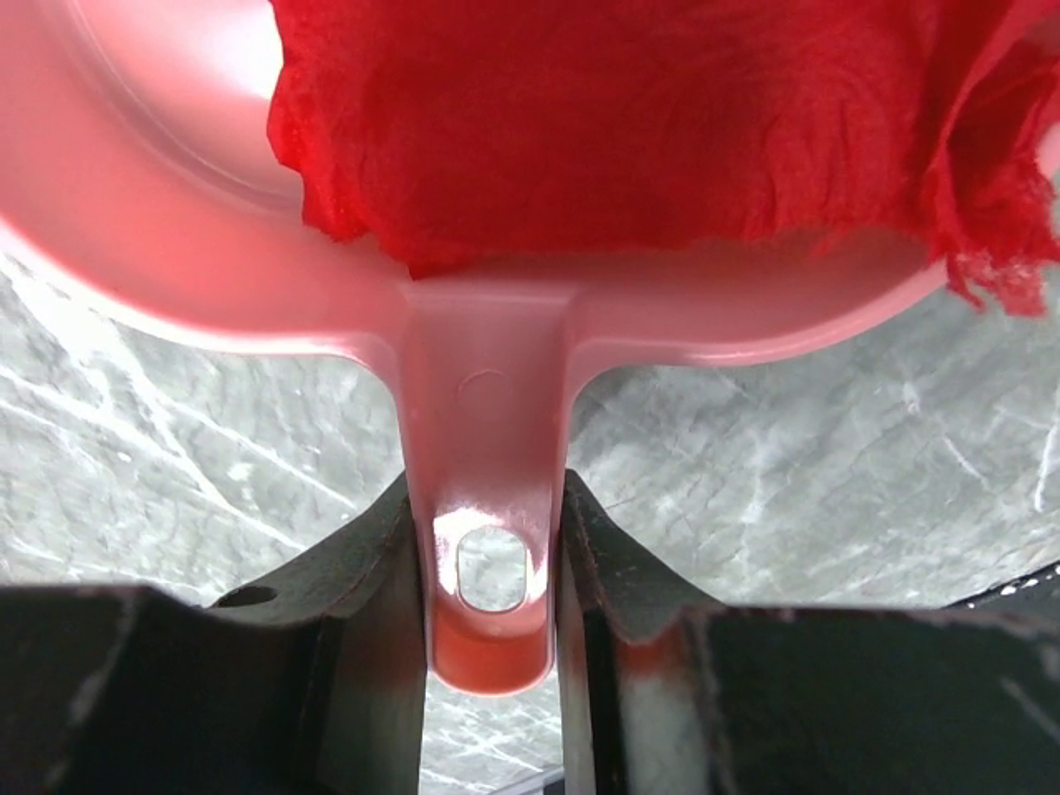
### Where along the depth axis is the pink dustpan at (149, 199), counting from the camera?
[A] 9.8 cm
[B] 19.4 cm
A

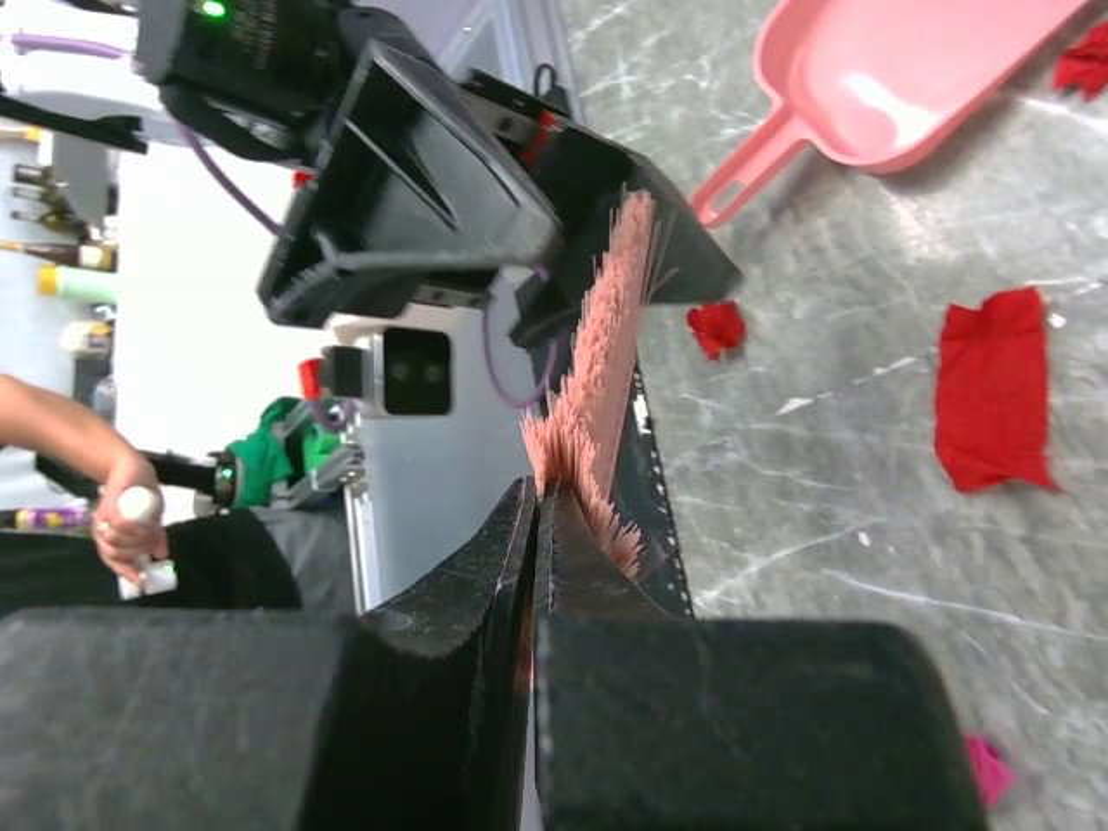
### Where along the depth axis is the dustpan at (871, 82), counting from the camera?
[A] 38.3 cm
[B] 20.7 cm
A

